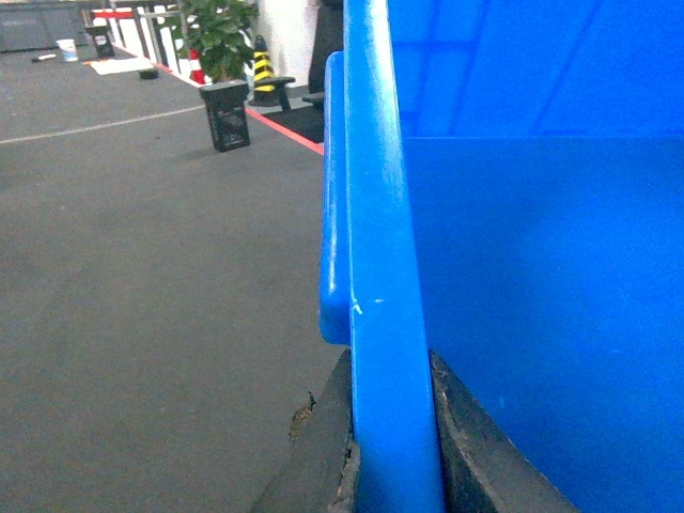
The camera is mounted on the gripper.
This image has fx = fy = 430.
The black crate seen at (227, 115) lies at roughly ninety-seven centimetres from the camera.
Pixel (451, 148) lies at roughly thirty-one centimetres from the camera.
Comparing pixel (482, 294) and pixel (165, 423), the smaller distance from the camera belongs to pixel (482, 294).
The range from the camera to pixel (585, 342) is twenty-six centimetres.
The picture puts pixel (190, 451) at a depth of thirty-seven centimetres.
